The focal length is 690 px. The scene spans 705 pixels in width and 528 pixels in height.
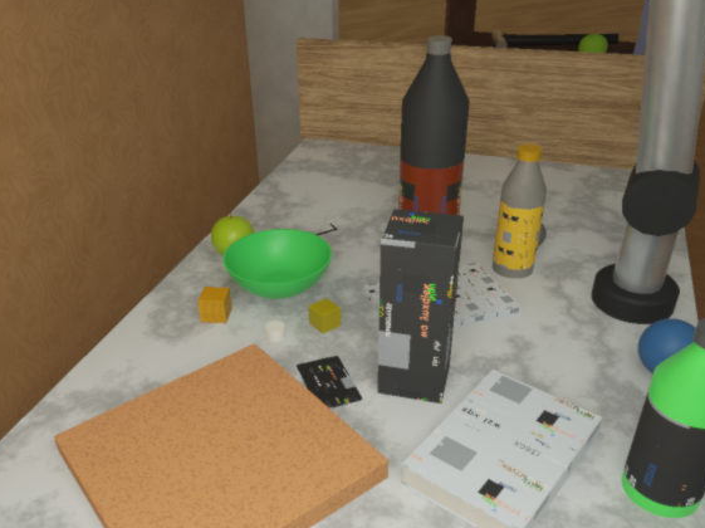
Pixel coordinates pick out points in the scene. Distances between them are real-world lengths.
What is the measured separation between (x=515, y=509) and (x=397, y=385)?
200 millimetres

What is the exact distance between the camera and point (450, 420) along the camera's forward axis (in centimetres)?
70.3

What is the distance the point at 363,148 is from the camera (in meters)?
1.408

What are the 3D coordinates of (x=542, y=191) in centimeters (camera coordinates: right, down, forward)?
(24.8, -9.4, 92.4)

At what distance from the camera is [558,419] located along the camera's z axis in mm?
705

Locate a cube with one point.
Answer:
[324, 316]

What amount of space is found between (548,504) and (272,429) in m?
0.275

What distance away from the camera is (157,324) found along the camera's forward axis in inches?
35.12

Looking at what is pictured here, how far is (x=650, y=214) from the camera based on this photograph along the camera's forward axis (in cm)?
82.2

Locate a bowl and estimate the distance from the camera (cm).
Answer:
(278, 262), 100.8 cm

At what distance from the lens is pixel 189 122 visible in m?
1.245

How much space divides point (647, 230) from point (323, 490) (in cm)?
49.3

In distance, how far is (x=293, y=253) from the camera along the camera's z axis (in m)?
1.010

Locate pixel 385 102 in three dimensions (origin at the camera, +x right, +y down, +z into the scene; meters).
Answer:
(0.062, -0.316, 1.376)

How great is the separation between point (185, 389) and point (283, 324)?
0.545 ft

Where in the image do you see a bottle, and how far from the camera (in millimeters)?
[520, 215], 934 millimeters

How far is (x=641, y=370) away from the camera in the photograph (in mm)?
812
